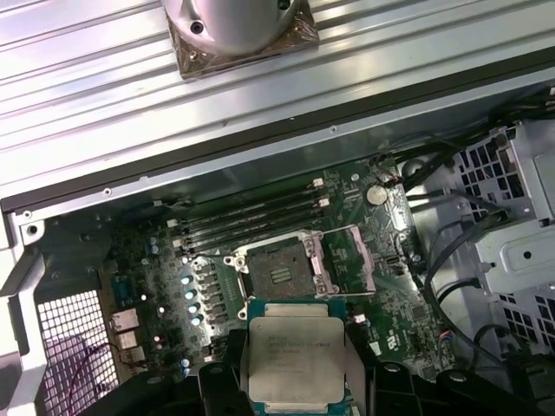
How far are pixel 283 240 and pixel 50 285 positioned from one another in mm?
197

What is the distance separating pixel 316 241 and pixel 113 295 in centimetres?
20.3

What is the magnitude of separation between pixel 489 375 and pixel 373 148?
9.89 inches

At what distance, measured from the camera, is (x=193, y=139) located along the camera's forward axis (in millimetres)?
374

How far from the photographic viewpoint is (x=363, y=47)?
14.94 inches

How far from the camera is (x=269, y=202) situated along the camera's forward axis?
34.7 cm

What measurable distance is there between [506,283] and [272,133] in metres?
0.211

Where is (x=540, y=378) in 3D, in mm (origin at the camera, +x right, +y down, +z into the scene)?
(202, 127, 259)

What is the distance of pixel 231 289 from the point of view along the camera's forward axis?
1.122 ft

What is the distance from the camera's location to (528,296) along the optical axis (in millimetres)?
299

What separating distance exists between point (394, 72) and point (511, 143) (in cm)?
15.4

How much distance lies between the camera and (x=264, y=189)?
34.8cm

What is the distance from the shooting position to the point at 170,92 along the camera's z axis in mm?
382

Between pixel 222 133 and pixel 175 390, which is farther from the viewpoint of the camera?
pixel 222 133

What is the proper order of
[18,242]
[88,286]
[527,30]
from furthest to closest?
[527,30] > [88,286] > [18,242]

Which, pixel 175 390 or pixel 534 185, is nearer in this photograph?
pixel 175 390

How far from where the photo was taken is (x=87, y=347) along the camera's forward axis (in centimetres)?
27.4

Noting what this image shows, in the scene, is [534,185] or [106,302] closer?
[534,185]

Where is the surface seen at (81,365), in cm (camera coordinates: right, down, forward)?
(-14.9, 11.8, 26.2)

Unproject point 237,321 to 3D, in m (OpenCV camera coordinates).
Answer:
(-0.038, 0.109, 0.340)

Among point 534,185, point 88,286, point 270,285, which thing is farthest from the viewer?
point 270,285

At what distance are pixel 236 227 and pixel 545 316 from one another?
0.281m

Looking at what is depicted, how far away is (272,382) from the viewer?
15.3 centimetres
